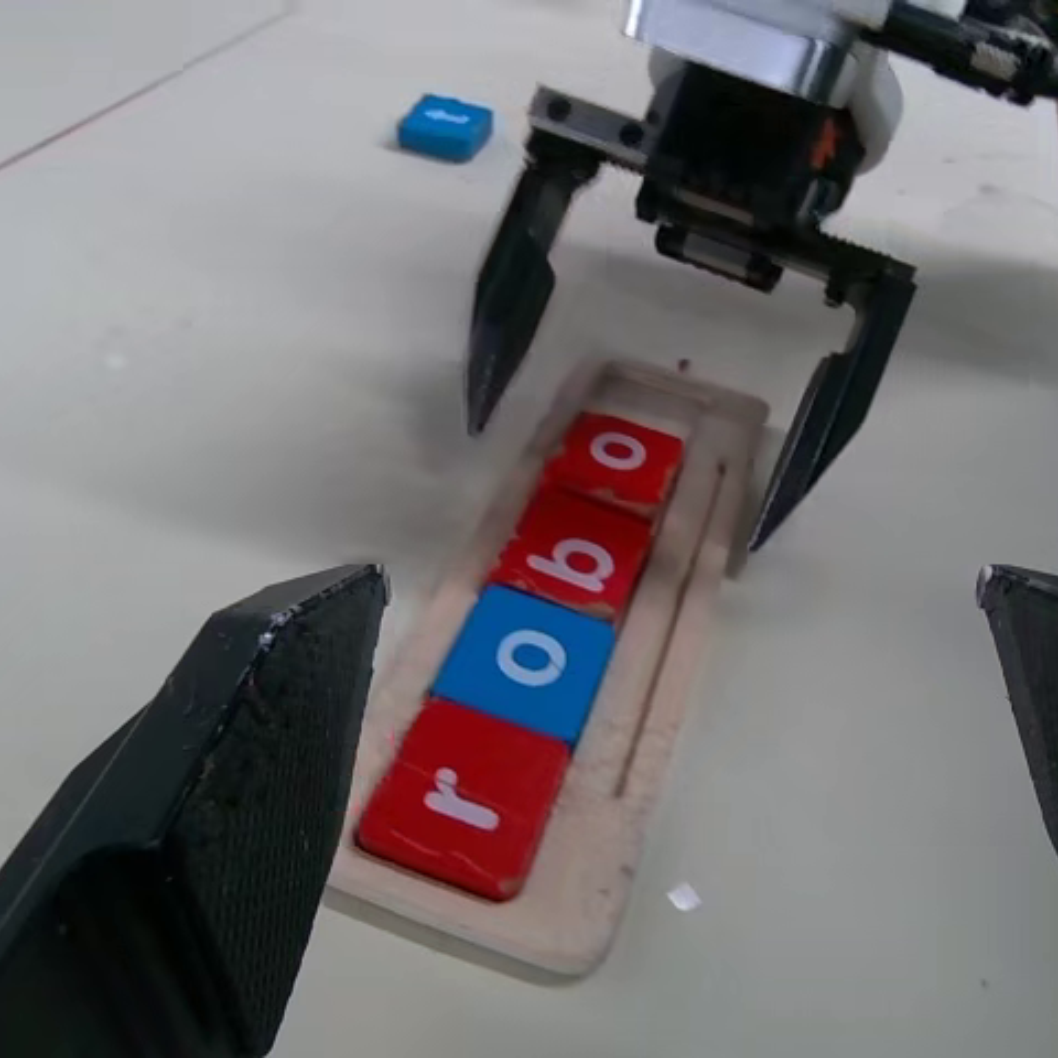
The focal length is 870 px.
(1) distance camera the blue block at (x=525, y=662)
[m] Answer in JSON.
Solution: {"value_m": 0.181}
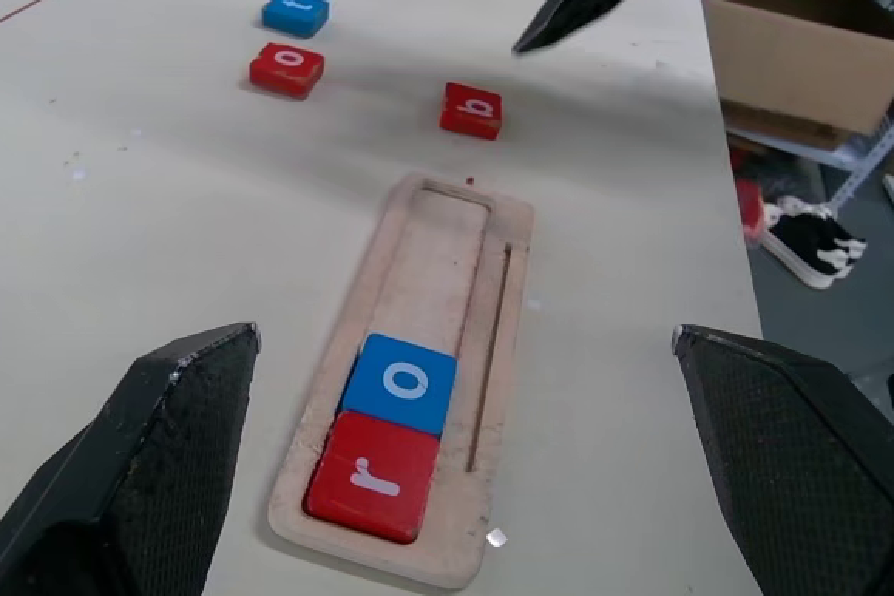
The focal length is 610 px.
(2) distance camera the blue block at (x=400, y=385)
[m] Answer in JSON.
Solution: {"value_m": 0.186}
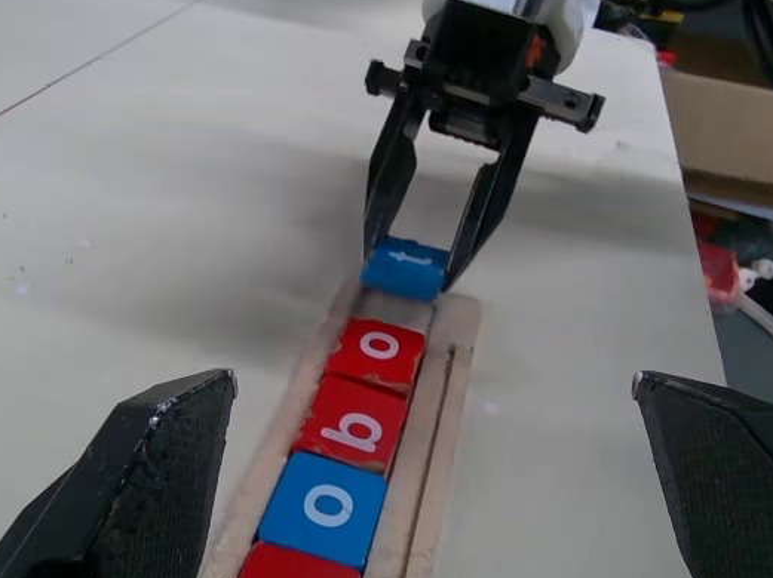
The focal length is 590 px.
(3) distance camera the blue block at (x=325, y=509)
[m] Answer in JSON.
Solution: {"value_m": 0.170}
